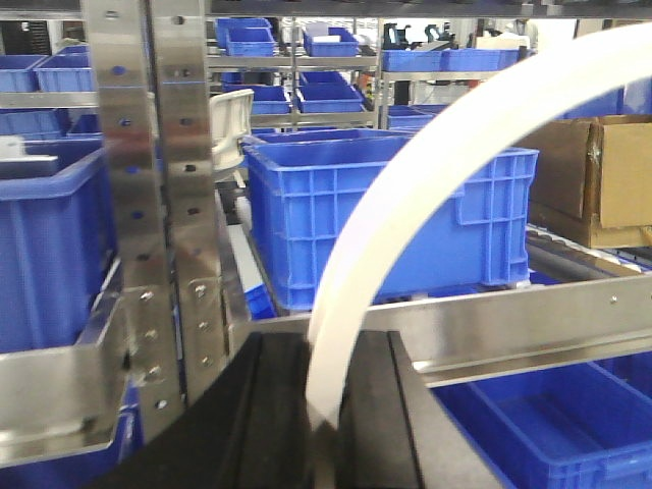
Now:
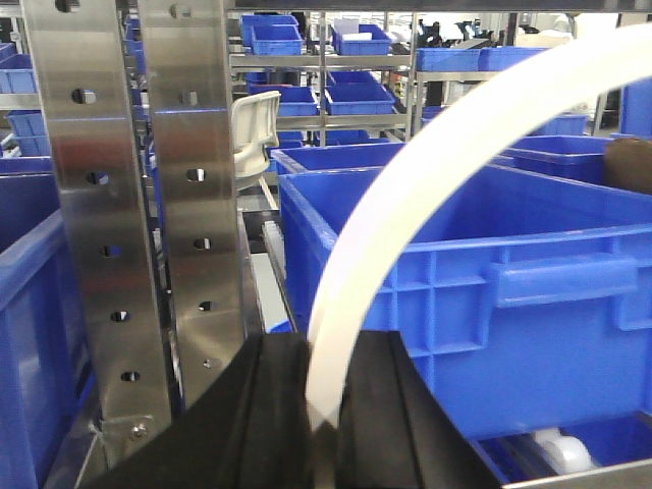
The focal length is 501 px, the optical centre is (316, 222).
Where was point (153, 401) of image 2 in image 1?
[158, 279]
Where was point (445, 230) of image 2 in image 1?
hidden
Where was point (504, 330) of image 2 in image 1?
hidden
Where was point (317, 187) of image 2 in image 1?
[276, 161]
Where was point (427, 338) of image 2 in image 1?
hidden
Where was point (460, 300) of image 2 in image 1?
hidden
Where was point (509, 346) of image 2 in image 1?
hidden
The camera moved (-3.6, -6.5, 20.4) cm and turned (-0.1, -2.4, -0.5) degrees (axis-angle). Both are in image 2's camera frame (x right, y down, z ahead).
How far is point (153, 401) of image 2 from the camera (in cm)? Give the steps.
Same point in image 1: (158, 279)
Lens distortion: small
Corrected for the turn = (158, 279) rotated by (0.1, 2.4, 0.5) degrees = (180, 276)
Parallax in y = 276 − 401 = -125 px
Pixels from centre = 276 − 222 = 54 px
Depth = (focal length × move down − pixels from centre × move ahead) / parallax = (501 × (-6.5) − 54 × 20.4) / (-125) = (-3256.5 − 1101.6) / (-125) = -4358.1 / (-125) = 34.9 cm
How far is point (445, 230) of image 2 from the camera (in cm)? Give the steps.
Same point in image 1: hidden, so can't triangulate
Depth ≈ 77.9 cm
